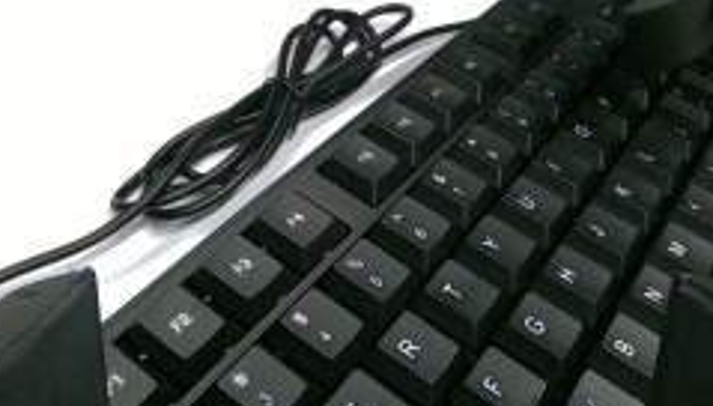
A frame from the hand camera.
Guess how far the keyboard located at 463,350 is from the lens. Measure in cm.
14.1
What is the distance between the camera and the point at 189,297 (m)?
0.135
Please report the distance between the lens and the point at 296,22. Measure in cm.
25.3
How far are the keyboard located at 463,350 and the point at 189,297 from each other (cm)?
6.1
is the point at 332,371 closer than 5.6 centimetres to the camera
No.
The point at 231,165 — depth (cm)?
18.1
